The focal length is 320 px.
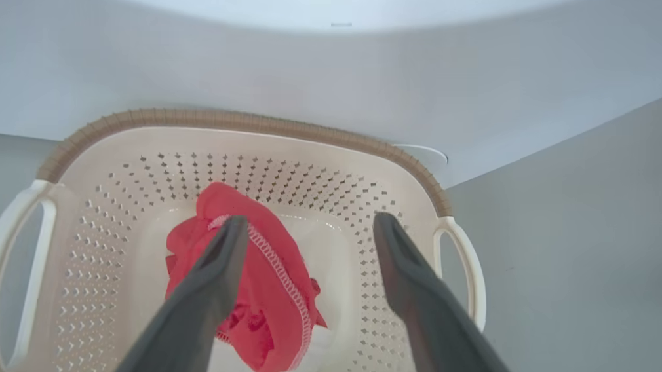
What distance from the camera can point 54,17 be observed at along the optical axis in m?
0.16

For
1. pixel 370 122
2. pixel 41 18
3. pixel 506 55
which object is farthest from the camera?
pixel 370 122

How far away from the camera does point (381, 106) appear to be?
25.2 centimetres

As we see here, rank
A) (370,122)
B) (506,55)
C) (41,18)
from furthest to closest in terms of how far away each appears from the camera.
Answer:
(370,122) > (506,55) > (41,18)

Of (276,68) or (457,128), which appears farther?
(457,128)

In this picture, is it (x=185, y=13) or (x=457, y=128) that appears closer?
(x=185, y=13)

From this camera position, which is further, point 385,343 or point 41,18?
point 385,343

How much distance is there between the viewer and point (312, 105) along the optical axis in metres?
0.25

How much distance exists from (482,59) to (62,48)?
0.26m

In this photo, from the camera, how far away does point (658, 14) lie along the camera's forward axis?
16.9 cm

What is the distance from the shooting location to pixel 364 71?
0.21m

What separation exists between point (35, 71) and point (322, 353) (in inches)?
12.30

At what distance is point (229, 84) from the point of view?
0.720 feet

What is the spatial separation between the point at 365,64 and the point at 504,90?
0.349 ft

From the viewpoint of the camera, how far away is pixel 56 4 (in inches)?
5.93

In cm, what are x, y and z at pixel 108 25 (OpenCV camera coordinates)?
(-12.2, -8.9, 16.6)

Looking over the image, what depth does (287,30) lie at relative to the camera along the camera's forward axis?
17.6cm

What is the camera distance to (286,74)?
0.21 meters

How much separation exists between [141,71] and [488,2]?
0.684 ft

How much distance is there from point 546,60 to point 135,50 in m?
0.25

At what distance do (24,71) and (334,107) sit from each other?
217 millimetres

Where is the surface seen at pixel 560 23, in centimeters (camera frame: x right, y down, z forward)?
(12.5, -8.8, 17.7)

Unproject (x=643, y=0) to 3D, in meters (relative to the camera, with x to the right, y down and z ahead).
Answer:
(0.157, -0.094, 0.161)
